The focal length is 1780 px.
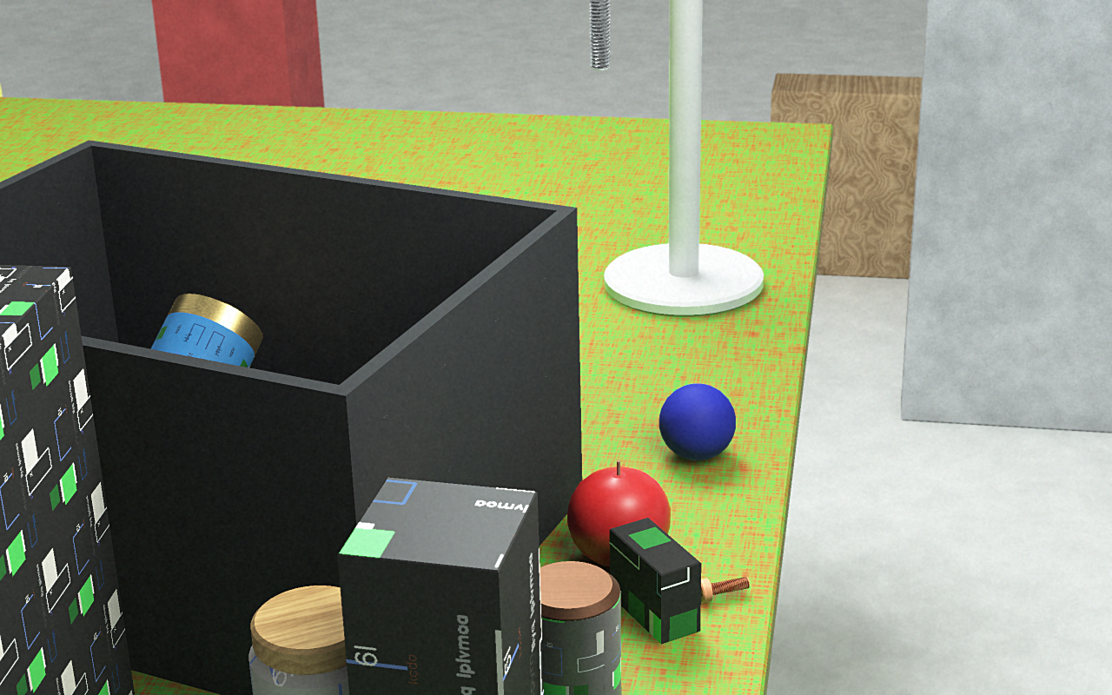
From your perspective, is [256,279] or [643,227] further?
[643,227]

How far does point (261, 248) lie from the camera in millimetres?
1294

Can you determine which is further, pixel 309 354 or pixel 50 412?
pixel 309 354

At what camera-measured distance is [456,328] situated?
104.3 centimetres

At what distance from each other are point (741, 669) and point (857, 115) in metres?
2.32

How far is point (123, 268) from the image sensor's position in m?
1.36

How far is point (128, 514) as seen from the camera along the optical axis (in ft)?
3.41

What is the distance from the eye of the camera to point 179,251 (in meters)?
1.33

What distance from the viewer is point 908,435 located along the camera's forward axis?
2.82 meters

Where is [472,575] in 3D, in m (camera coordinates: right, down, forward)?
(-0.037, 0.101, 0.792)

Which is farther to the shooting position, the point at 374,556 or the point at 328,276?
the point at 328,276

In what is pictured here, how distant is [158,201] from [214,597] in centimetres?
38.9

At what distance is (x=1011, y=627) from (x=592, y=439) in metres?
1.17

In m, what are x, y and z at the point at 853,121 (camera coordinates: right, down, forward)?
(0.547, -0.416, 3.273)

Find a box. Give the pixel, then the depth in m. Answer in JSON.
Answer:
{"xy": [656, 579], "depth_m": 1.090}

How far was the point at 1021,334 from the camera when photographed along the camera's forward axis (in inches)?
108.80

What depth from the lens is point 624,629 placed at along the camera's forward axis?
1121 mm

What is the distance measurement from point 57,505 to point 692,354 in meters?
0.67

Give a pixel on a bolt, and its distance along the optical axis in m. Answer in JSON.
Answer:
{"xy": [722, 587], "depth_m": 1.145}
